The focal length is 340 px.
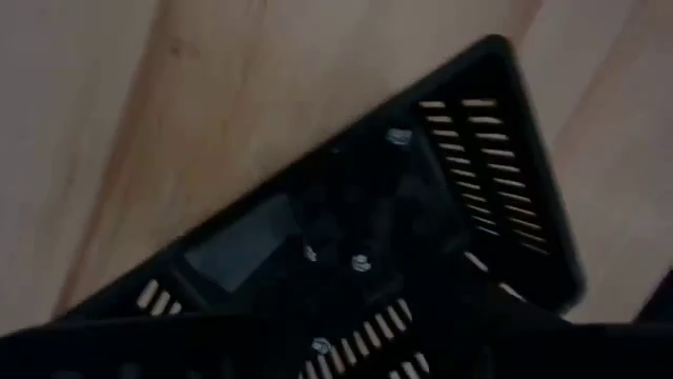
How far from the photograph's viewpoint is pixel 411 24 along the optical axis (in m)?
0.14

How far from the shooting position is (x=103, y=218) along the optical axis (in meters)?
0.13

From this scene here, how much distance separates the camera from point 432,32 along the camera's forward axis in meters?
0.14

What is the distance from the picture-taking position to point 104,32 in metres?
0.12

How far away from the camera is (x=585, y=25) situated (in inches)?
6.38

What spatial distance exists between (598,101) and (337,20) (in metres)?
0.15

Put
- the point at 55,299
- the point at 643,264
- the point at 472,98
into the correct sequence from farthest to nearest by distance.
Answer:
the point at 643,264 → the point at 55,299 → the point at 472,98

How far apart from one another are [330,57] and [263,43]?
0.087 ft

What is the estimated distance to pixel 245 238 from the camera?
14.8 centimetres

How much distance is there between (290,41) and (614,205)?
0.692 feet

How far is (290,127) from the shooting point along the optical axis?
14.1 cm

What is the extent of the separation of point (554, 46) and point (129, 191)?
0.20 m

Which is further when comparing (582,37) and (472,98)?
(582,37)

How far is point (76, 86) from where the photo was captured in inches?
4.62

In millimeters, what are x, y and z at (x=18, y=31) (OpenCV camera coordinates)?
(-103, -52, 109)

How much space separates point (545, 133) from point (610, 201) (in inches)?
2.86

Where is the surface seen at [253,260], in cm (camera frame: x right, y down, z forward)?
(-3.8, 3.0, 15.2)

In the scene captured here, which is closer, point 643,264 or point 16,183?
point 16,183

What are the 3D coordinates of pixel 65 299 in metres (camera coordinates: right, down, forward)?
(-0.112, 0.044, 0.138)

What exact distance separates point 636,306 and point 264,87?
292 mm

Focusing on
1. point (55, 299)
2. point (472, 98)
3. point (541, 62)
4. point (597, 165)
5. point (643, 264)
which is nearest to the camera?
point (472, 98)

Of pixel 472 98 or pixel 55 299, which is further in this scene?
pixel 55 299

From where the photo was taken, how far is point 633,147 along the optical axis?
0.637 ft
